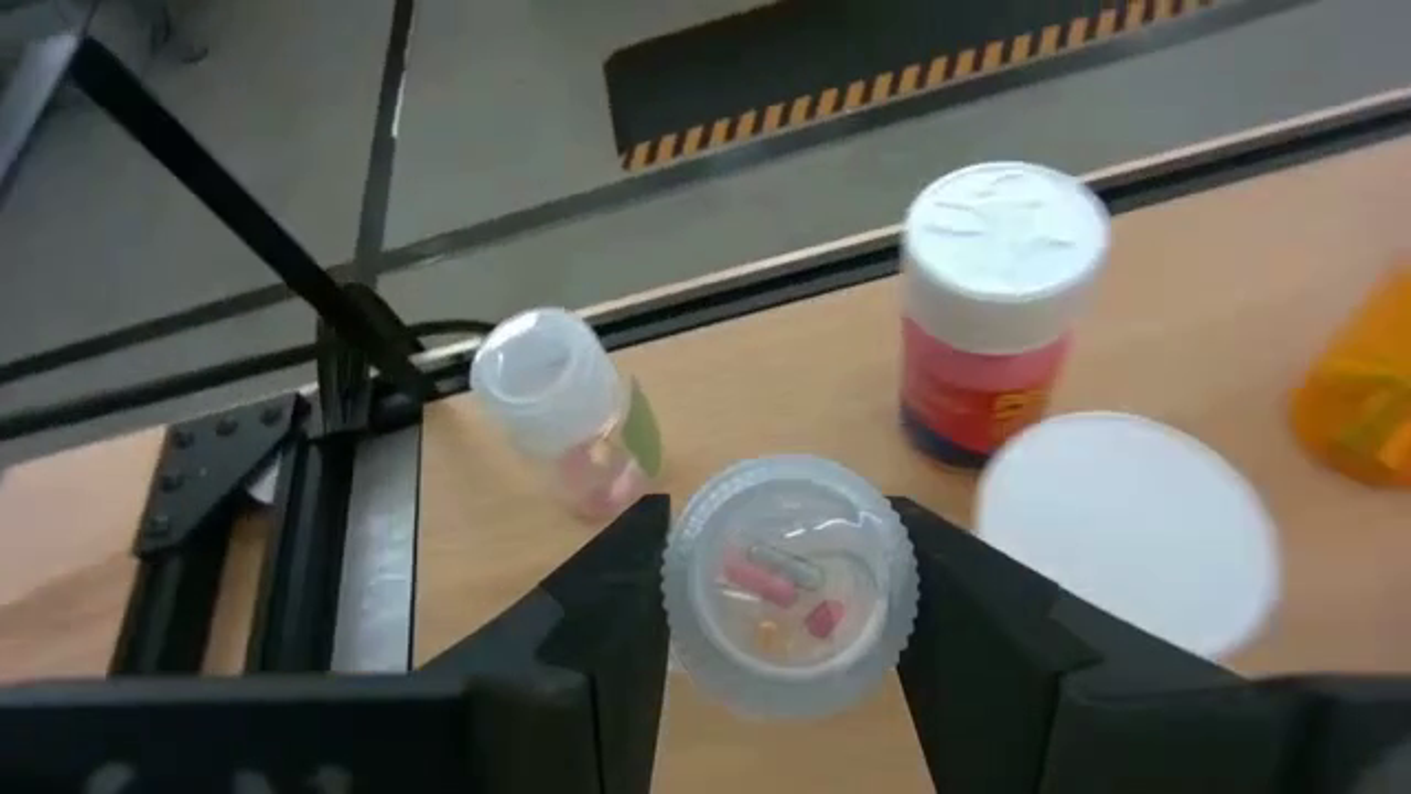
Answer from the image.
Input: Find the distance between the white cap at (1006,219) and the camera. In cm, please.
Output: 14.2 cm, roughly.
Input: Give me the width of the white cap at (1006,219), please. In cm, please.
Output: Probably around 3.7 cm.
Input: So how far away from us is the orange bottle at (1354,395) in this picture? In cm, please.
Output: 16.8 cm or so.
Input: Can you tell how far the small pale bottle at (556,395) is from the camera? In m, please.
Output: Approximately 0.167 m.
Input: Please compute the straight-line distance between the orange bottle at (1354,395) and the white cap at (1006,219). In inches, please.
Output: That's roughly 4.1 in.
